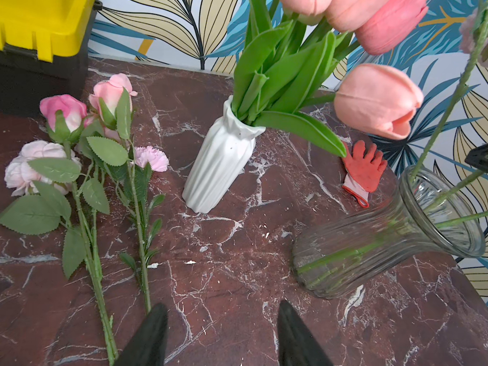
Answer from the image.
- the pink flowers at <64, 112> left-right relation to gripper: left
